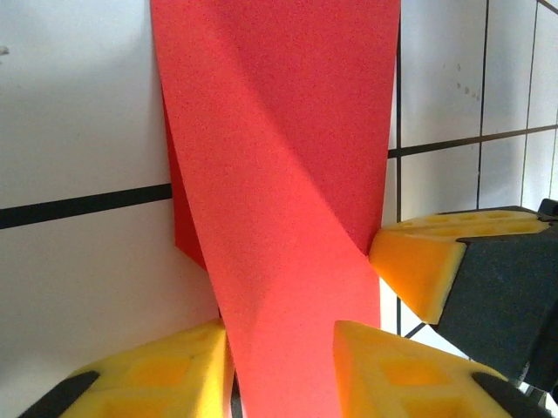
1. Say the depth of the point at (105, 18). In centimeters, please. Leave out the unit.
7.6
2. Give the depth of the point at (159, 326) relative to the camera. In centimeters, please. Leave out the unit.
9.3
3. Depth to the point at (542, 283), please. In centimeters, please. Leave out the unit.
11.2
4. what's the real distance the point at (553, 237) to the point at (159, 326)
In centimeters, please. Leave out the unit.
12.6
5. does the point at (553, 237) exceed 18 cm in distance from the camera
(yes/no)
No
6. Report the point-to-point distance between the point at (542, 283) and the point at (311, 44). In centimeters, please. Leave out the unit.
11.0
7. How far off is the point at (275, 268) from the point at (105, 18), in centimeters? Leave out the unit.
8.3
